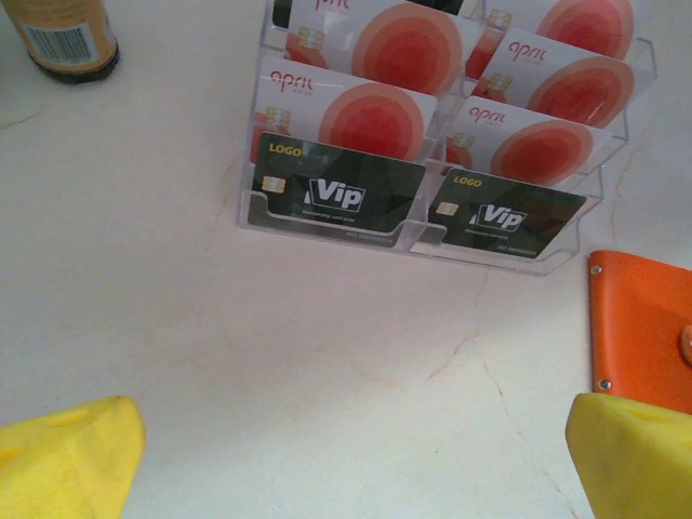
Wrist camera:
From the lens, pixel column 290, row 451 is about 20.2 centimeters away.
The scene depth at pixel column 433, row 390 is 23.1 centimeters.
For pixel column 649, row 104 versus pixel column 5, row 117, the deeper object is pixel column 649, row 104.
Seen from the camera, pixel column 673, row 446 lies at a depth of 6.6 centimeters.
The distance from the camera to pixel column 181, row 416 is 19.5 centimeters.
